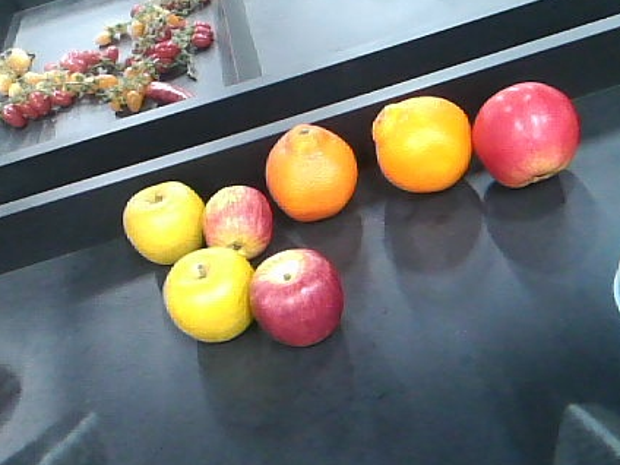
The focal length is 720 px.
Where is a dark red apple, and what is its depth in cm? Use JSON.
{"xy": [527, 127], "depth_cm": 63.8}
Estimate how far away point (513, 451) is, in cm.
49.8
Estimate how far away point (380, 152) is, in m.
0.696
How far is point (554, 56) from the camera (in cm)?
74.1
